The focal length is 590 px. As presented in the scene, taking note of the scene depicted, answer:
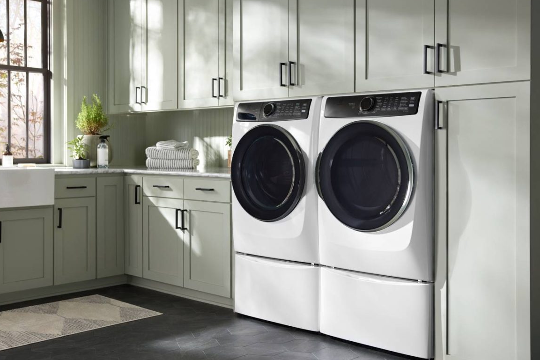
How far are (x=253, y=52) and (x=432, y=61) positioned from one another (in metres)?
1.18

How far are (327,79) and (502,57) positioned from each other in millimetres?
937

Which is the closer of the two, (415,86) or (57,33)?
(415,86)

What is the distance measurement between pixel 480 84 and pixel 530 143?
34 centimetres

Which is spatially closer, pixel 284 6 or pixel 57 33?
pixel 284 6

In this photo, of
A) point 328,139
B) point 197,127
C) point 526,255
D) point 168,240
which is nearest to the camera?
point 526,255

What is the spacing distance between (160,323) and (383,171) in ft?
5.23

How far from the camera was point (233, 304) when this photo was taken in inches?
148

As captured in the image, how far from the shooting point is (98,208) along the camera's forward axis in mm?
4313

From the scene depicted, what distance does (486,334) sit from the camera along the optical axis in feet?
8.55

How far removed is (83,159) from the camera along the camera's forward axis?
4.54 m

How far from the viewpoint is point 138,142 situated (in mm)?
5246

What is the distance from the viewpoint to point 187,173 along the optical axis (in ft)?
12.8

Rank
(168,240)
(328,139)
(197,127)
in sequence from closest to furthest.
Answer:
(328,139)
(168,240)
(197,127)

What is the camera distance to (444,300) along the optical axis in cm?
272

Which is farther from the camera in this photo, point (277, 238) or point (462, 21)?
point (277, 238)

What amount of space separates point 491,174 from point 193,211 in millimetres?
2006

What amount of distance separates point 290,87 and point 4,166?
7.66ft

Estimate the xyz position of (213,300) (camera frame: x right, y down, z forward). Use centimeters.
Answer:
(-37, 79, 389)

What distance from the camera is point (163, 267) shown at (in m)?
4.15

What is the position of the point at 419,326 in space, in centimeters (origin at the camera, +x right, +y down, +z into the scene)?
(69, 68, 275)

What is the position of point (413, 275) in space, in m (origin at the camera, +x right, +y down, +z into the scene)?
(0.67, 0.44, 2.77)

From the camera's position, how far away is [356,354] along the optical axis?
9.56ft
